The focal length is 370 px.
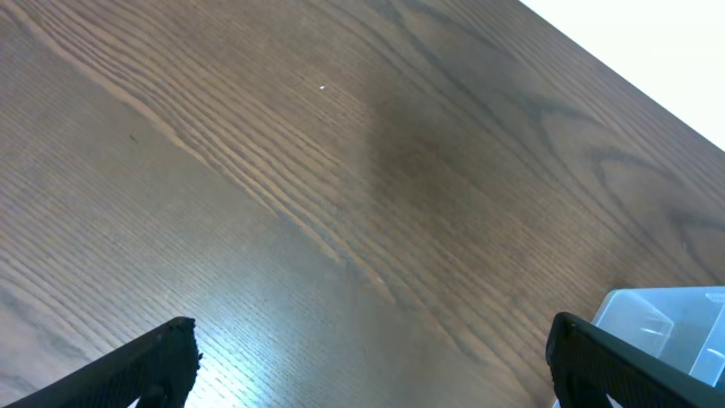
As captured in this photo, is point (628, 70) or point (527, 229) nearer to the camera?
point (527, 229)

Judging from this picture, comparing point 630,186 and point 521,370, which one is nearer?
point 521,370

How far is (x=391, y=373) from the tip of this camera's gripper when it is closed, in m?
0.277

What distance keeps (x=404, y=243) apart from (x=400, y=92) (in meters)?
0.157

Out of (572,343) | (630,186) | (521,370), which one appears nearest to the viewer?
(572,343)

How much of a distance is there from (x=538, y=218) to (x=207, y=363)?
351 mm

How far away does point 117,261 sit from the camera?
0.322 m

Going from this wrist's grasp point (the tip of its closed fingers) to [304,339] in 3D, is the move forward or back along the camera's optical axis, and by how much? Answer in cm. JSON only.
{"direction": "forward", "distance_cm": 24.0}

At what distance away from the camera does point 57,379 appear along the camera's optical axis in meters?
0.302

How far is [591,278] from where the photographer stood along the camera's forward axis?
386mm

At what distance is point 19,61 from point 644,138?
648 mm

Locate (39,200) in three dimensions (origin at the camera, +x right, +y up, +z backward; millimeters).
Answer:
(-286, 4, -320)

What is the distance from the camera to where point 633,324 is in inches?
14.65

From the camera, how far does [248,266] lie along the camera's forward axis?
338mm

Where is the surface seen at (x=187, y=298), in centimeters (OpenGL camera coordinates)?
(-15.8, -8.3, -32.6)

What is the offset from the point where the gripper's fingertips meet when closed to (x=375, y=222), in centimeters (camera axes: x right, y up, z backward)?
(1.2, 1.6, -26.6)

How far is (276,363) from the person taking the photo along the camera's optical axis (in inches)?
12.94

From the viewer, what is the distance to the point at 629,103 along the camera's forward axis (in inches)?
16.73

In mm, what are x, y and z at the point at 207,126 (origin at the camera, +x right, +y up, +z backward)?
(-150, 75, -352)

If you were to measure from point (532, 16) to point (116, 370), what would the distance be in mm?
497

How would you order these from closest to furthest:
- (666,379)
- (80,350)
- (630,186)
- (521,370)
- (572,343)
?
(666,379) < (572,343) < (80,350) < (521,370) < (630,186)

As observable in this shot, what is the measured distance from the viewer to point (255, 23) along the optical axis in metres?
0.374

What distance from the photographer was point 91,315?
313 mm

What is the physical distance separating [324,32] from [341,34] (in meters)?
0.018

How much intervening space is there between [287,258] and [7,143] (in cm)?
26.7

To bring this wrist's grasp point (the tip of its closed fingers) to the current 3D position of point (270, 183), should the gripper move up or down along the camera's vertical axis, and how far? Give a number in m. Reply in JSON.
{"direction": "up", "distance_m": 0.055}

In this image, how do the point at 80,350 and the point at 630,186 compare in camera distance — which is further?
the point at 630,186
